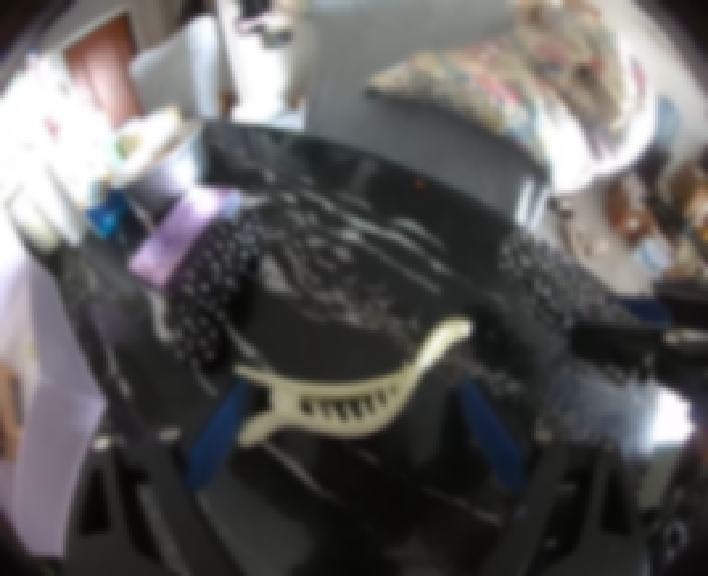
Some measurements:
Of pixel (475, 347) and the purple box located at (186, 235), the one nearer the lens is pixel (475, 347).
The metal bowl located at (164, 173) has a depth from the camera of 15.3 cm.
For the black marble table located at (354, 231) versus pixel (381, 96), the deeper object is pixel (381, 96).
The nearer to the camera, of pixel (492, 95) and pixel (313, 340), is pixel (313, 340).
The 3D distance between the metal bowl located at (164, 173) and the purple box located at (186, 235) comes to 6.1 cm.
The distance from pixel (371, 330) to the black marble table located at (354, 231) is 6.8 cm.
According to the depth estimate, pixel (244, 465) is 10.4 cm from the camera.
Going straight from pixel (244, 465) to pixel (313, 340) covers 7.4 cm.
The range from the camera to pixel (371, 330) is 13.7 cm.
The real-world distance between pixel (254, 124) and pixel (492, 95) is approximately 27.4 cm.
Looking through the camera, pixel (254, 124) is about 27.2 cm away.
